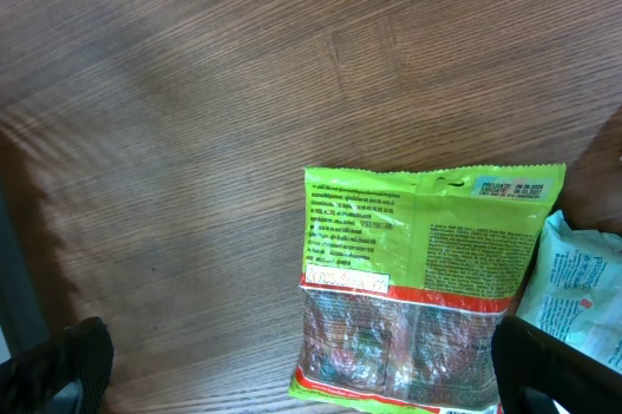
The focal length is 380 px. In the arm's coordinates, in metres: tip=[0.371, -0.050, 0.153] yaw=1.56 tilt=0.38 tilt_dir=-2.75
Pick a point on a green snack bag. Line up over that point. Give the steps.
Green snack bag: pixel (423, 237)
Where the gripper would land: (338, 236)
Gap right in the picture: about 0.048 m
Gap up in the picture: about 0.002 m
Picture right, in the arm's axes = (cos(yaw), sin(yaw)) = (cos(1.56), sin(1.56)) = (0.011, 1.000)
Picture up, in the arm's axes = (-sin(yaw), cos(yaw)) = (-1.000, 0.011)
Move = gap right * picture right + gap up * picture up = 0.048 * (0.011, 1.000) + 0.002 * (-1.000, 0.011) = (-0.001, 0.048) m
New position = tip + move = (0.371, -0.050) + (-0.001, 0.048) = (0.370, -0.002) m
Distance to move = sqrt((-0.001)^2 + 0.048^2) = 0.048 m
Already lined up (within 0.02 m)? 0.048 >= 0.02, so no
